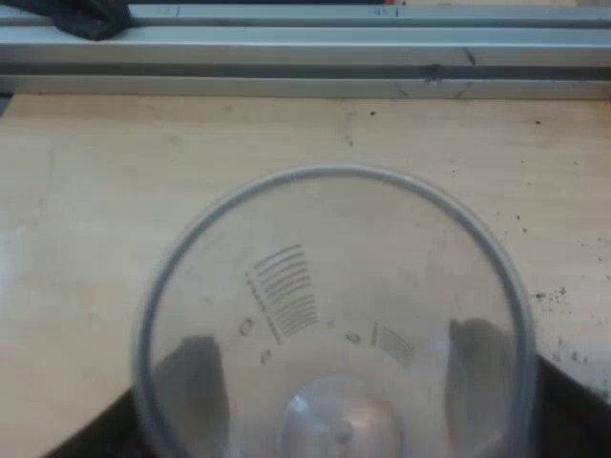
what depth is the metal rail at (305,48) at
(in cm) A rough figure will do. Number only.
25
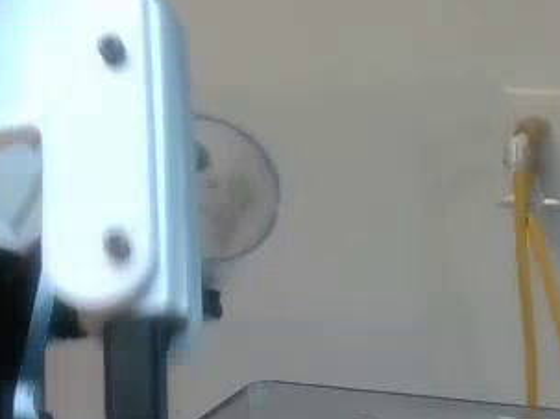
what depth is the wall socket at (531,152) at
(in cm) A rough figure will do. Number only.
106
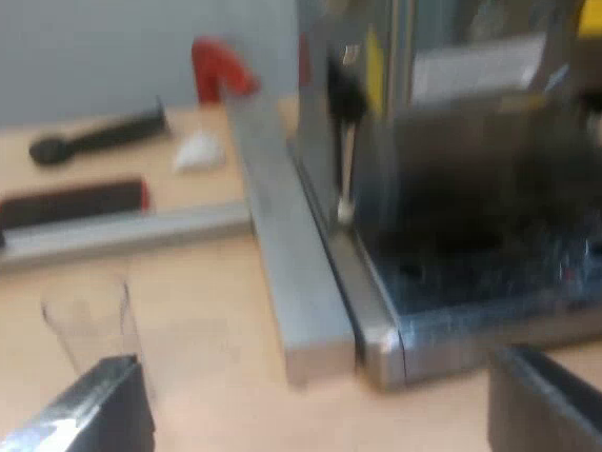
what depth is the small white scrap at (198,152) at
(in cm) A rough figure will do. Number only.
69
